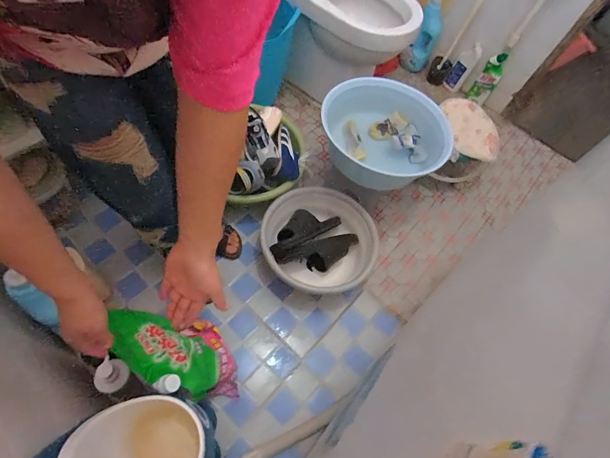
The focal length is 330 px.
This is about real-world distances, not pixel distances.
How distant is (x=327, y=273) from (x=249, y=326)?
307mm

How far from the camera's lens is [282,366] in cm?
92.2

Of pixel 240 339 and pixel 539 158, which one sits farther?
pixel 539 158

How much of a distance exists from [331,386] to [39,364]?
0.676m

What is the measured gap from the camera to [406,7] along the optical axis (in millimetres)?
1269

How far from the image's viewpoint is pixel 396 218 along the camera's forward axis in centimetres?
120.4

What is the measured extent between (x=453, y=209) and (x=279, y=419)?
1021 mm

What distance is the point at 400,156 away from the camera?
3.509 ft

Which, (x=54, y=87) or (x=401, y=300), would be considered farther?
(x=401, y=300)

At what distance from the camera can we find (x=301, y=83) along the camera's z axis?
4.909 ft

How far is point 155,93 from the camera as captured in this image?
1.691ft

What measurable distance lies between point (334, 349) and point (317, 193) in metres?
0.506

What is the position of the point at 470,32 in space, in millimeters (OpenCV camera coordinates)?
(718, -848, 1442)

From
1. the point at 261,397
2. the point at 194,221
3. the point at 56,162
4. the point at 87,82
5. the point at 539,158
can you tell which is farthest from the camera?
the point at 539,158

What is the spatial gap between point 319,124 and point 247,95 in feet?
3.743

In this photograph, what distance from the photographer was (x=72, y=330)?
457 millimetres

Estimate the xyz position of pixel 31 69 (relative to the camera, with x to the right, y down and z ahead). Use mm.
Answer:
(-344, -200, 419)

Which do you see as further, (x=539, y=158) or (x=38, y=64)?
(x=539, y=158)

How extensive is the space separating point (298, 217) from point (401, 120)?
0.476m

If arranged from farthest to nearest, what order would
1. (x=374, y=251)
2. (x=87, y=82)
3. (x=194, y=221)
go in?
(x=374, y=251), (x=87, y=82), (x=194, y=221)

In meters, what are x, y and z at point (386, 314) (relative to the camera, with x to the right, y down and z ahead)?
(0.260, 0.273, 1.064)

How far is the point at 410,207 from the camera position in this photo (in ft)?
4.451

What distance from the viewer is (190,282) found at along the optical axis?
456 mm
